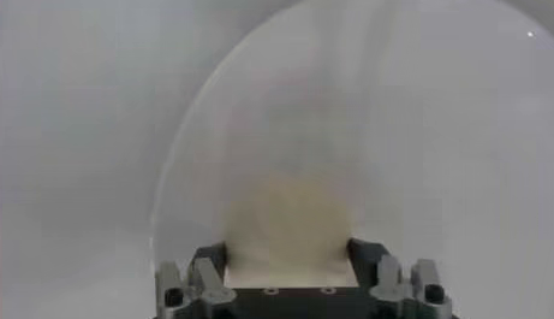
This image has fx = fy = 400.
The point at [389, 171] is how far from the camera? Measure in cm. Number only.
26.6
Calculate the distance from the point at [389, 171] to the point at [492, 76]. Measure in cm. Number only.
9.3
Tell me how far it is between the point at [130, 37] and the point at [530, 212]. Measure in cm. Number only.
29.3
